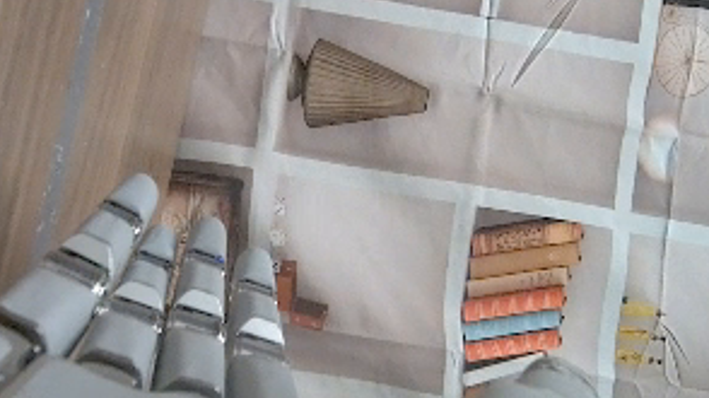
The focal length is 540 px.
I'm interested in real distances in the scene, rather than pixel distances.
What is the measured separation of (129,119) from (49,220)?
0.357ft

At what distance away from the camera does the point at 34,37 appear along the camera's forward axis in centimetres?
18.5

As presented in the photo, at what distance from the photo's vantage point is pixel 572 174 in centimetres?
57.0

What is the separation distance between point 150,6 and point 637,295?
1.670 feet

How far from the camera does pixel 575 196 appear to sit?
569 millimetres

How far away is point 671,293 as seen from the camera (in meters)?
0.581

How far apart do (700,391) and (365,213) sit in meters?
0.371

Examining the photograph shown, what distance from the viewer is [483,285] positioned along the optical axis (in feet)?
1.791

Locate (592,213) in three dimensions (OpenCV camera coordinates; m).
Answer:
(0.224, 0.017, 0.571)

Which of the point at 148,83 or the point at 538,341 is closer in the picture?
the point at 148,83

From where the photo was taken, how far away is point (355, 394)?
0.510 metres

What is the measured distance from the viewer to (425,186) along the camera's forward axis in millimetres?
541

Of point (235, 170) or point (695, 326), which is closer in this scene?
point (235, 170)

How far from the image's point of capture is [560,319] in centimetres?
55.9

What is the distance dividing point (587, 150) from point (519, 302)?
0.151m

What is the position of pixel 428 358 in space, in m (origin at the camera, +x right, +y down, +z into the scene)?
(0.067, 0.143, 0.522)

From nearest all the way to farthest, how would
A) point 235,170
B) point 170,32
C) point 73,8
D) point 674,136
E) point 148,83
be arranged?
point 73,8 < point 148,83 < point 170,32 < point 235,170 < point 674,136

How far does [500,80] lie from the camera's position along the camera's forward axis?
56.3 centimetres

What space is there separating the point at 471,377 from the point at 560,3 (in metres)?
0.343

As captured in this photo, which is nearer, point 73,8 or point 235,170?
point 73,8

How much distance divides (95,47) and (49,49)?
0.048 metres

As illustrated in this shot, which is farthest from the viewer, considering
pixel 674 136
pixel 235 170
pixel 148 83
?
pixel 674 136

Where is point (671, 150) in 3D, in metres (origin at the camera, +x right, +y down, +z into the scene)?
(0.299, -0.038, 0.591)
